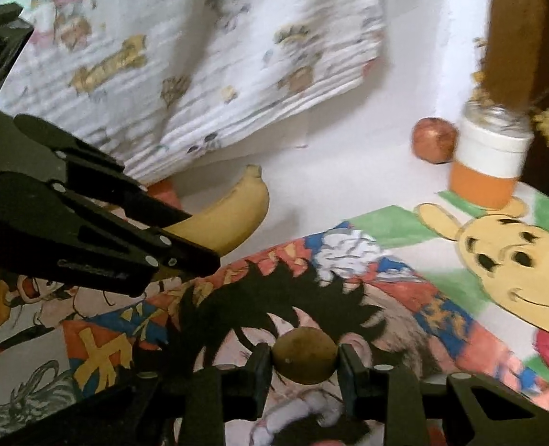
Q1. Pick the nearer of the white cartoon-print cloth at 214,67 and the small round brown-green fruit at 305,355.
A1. the small round brown-green fruit

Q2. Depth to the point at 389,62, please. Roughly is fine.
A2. 41 cm

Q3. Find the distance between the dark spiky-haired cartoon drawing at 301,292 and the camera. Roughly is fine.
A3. 26 cm

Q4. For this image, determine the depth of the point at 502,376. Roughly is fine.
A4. 18 cm

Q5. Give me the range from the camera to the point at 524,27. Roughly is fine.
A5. 30 cm

